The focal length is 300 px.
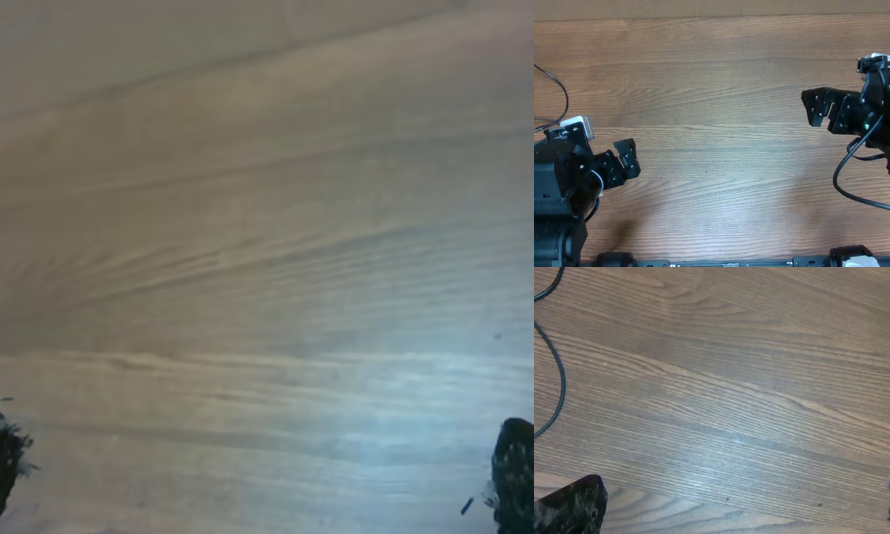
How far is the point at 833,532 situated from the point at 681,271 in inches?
16.76

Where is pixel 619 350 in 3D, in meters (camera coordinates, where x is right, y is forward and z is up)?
(-0.117, 0.394, 0.064)

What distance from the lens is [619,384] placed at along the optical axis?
38.1 centimetres

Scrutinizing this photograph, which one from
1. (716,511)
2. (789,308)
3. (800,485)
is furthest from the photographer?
(789,308)

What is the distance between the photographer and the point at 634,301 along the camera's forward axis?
417mm

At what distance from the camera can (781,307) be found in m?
0.46

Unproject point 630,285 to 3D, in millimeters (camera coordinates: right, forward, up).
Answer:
(-113, 424, 161)

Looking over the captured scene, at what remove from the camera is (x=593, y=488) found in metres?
0.10

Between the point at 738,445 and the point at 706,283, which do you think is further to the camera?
the point at 706,283

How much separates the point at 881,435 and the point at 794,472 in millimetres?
158

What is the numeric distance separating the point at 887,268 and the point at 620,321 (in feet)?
1.67

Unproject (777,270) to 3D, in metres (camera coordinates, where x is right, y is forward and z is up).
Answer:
(0.110, 0.479, 0.220)

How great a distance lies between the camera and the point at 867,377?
446 millimetres

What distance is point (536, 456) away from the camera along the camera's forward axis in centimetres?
34.5

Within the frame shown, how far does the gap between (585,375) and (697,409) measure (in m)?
0.14

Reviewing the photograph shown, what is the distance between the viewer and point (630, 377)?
1.264 feet

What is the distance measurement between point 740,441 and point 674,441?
0.269 feet

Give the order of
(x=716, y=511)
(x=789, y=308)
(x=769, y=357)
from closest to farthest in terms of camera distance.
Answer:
(x=716, y=511), (x=769, y=357), (x=789, y=308)

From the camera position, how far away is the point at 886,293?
0.51 m

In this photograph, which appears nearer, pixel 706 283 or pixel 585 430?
pixel 585 430

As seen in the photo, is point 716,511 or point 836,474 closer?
point 716,511

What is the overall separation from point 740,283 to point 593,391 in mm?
268

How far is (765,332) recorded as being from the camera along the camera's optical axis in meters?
0.44
